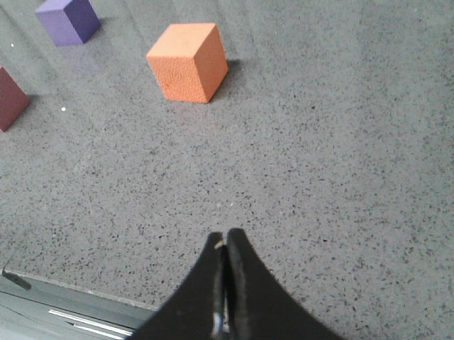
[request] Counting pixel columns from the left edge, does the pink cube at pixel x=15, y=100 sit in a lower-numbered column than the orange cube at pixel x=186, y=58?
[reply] yes
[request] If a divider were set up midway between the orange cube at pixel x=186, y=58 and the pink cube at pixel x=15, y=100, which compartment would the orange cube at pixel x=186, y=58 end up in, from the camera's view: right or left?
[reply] right
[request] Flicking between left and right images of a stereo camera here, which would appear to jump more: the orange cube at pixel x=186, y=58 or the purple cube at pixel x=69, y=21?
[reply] the orange cube
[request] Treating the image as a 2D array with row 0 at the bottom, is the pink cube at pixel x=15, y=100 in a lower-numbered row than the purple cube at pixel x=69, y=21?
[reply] yes
